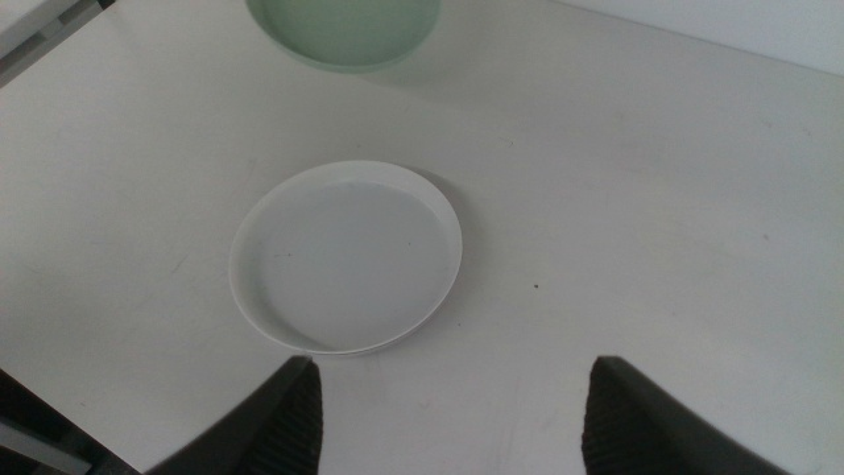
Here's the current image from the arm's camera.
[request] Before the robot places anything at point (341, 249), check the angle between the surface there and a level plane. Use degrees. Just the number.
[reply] 0
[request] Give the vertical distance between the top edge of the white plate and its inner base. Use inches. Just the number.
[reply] 0.6
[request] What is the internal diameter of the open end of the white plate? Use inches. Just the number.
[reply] 6.9
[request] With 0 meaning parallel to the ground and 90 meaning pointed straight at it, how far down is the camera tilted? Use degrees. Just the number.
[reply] 55
